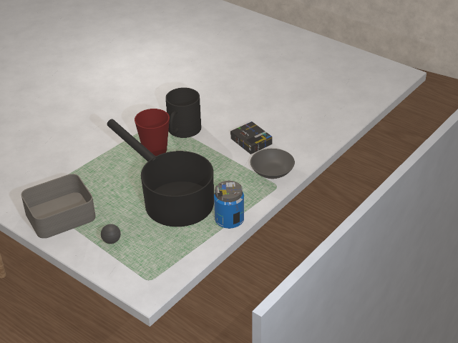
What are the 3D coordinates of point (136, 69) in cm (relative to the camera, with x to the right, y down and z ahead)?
(-27.6, -30.4, 247.8)

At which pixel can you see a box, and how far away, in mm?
[251,137], 2155 mm

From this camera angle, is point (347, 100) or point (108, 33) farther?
point (108, 33)

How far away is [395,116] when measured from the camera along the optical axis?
3890 millimetres

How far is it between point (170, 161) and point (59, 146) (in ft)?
1.149

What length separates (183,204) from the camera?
189.0 cm

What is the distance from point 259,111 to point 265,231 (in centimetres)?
107.9

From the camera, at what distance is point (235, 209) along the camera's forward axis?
1884mm

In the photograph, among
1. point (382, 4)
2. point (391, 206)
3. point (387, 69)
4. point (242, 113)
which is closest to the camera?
point (391, 206)

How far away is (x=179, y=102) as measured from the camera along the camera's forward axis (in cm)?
223.5

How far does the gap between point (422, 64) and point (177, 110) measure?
7.691 feet

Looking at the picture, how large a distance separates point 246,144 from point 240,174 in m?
0.097

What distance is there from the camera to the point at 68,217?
1910mm

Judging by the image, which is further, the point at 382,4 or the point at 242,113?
the point at 382,4

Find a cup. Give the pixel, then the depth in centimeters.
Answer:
(153,129), 207.2 centimeters

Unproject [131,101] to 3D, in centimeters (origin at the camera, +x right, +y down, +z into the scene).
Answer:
(-27.5, -19.7, 234.4)

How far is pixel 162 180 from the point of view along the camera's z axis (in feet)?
6.687

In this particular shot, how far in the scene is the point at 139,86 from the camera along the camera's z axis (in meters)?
2.407

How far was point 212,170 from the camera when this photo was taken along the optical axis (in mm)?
1944
